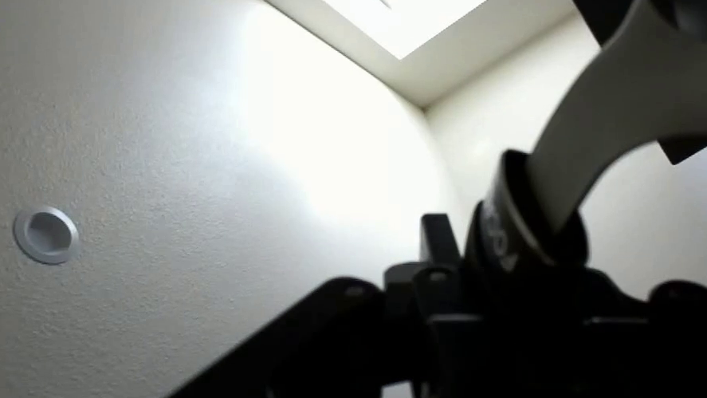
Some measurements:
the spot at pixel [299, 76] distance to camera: 355 cm.
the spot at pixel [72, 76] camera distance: 211 cm.
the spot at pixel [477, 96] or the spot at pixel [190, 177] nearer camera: The spot at pixel [190, 177].
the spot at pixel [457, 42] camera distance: 447 cm.
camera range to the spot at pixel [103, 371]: 163 cm.
